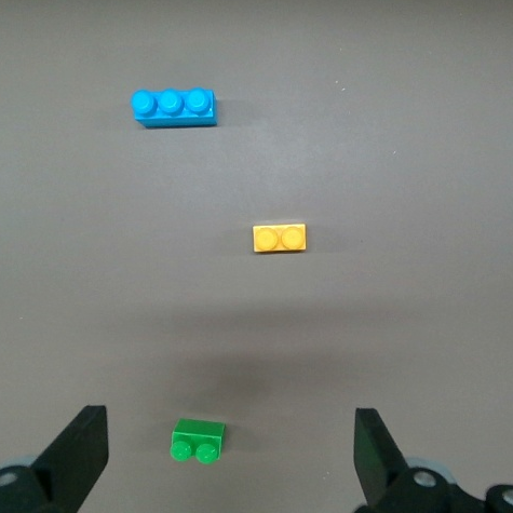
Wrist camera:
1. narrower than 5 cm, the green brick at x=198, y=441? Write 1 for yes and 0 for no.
0
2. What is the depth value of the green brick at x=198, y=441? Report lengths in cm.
About 52 cm from the camera.
